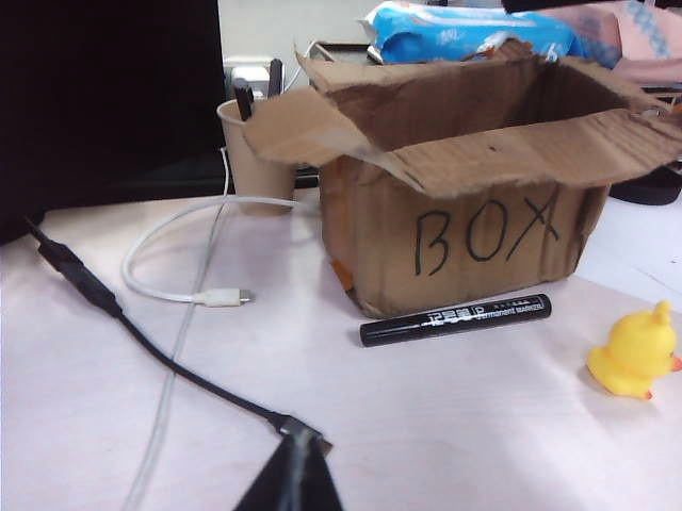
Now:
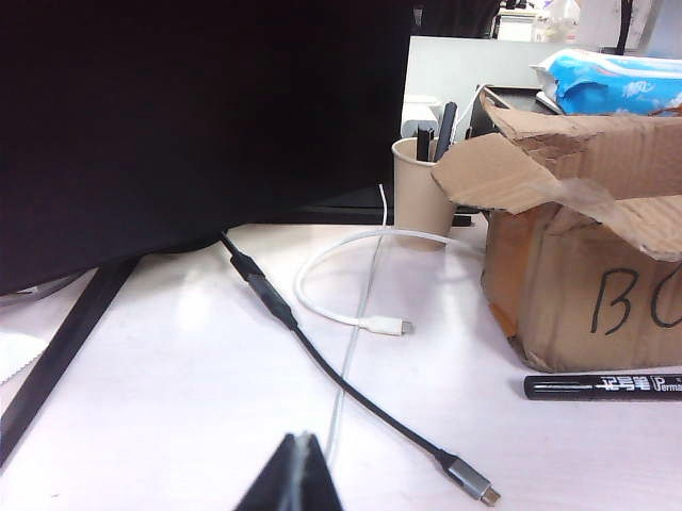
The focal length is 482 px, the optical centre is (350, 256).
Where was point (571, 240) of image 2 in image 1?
[381, 188]
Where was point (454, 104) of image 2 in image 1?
[279, 62]
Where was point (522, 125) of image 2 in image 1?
[337, 77]
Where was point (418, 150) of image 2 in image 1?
[241, 111]
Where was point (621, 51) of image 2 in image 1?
[445, 3]
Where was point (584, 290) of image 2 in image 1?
[402, 236]
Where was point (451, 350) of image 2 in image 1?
[292, 312]
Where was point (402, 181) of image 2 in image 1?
[235, 146]
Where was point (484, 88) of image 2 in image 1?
[315, 45]
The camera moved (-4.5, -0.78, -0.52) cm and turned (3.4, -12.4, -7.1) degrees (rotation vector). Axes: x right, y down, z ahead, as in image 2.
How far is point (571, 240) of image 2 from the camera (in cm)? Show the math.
Match in image 1: (381, 188)
Lens distortion: small
Without the rotation = (381, 188) rotated by (-3.4, 12.4, 7.1) degrees = (495, 226)
Disparity in x = 495 - 571 = -76 px
Pixels from centre = 495 - 350 = 145 px
Depth = (focal length * move right - pixels from centre * move ahead) / disparity = (482 * (-4.5) - 145 * (-0.52)) / (-76) = (-2169 - (-75.4)) / (-76) = -2093.6 / (-76) = 27.5 cm
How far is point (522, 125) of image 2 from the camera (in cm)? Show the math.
Match in image 1: (337, 77)
Lens distortion: small
Without the rotation = (337, 77) rotated by (-3.4, 12.4, 7.1) degrees = (462, 112)
Disparity in x = 462 - 522 = -60 px
Pixels from centre = 462 - 350 = 112 px
Depth = (focal length * move right - pixels from centre * move ahead) / disparity = (482 * (-4.5) - 112 * (-0.52)) / (-60) = (-2169 - (-58.24)) / (-60) = -2110.76 / (-60) = 35.2 cm
